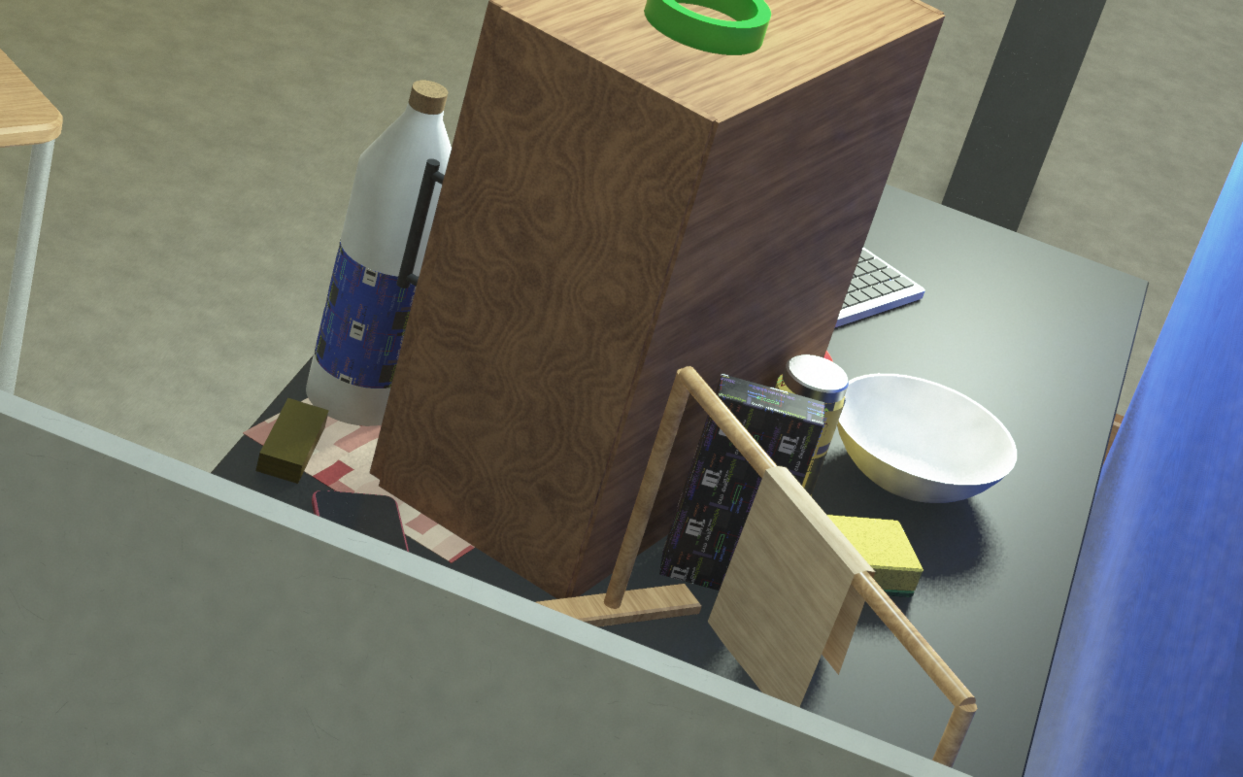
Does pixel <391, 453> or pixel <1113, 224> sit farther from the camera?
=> pixel <1113, 224>
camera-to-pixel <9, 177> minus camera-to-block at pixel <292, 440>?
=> ~2.00 m
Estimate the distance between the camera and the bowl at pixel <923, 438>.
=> ~2.47 m
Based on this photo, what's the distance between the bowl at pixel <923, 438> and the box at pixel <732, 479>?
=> ~0.39 m
